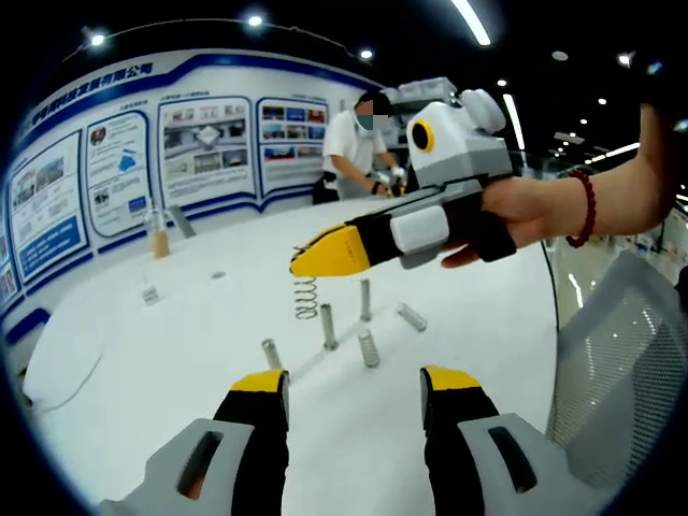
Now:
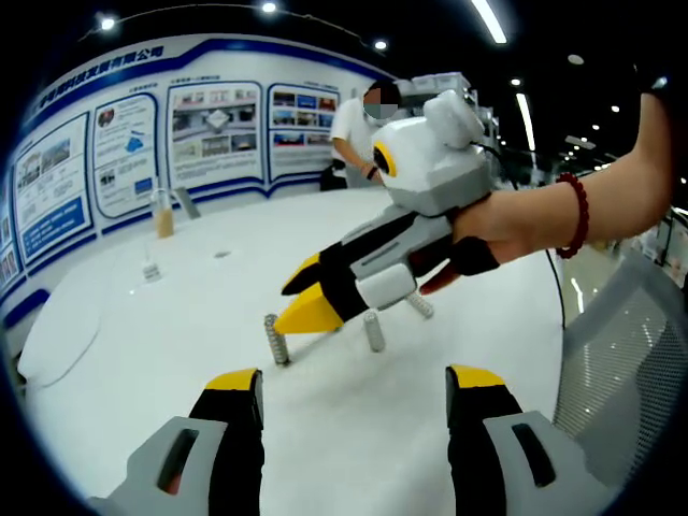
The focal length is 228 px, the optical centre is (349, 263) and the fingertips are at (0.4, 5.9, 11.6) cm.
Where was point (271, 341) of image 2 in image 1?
[270, 363]
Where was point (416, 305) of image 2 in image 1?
[409, 320]
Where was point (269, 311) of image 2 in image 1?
[266, 336]
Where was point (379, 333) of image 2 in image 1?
[374, 349]
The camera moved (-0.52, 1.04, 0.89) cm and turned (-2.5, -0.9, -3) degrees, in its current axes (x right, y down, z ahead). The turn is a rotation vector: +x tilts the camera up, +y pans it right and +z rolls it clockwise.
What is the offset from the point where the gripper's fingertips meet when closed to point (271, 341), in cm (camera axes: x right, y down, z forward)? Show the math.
In image 1: (270, 363)
Lens distortion: too large to triangulate
Depth by eye ≈ 18.4 cm
Right of the camera ≈ -6.9 cm
Down from the camera ≈ 6.8 cm
Offset = (right, down, depth) − fingertips = (-6.9, 6.8, 18.4) − (0.4, 5.9, 11.6) = (-7.3, 0.9, 6.8) cm
If I closed now, would that point be between the fingertips? no
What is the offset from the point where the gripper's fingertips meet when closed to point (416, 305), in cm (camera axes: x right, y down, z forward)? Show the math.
In image 1: (409, 320)
Lens distortion: small
Without the rotation = (409, 320) rotated by (2.5, 0.9, 3) degrees = (409, 313)
Shift in y = 313 − 305 = 8 px, too small to triangulate
Depth by eye ≈ 28.1 cm
Right of the camera ≈ 8.6 cm
Down from the camera ≈ 5.4 cm
Offset = (right, down, depth) − fingertips = (8.6, 5.4, 28.1) − (0.4, 5.9, 11.6) = (8.2, -0.5, 16.5) cm
If I closed now, would that point be between the fingertips? no
